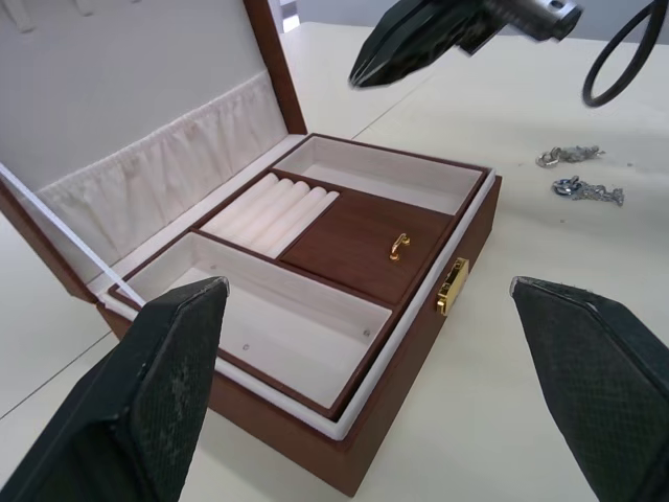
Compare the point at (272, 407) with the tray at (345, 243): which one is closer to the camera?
The point at (272, 407)

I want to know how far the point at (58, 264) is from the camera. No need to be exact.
225 mm

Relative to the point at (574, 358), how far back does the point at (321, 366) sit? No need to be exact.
126 mm

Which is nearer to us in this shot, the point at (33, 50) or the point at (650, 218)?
The point at (33, 50)

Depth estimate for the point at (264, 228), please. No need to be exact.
278 mm

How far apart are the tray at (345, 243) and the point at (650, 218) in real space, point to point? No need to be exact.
251 mm

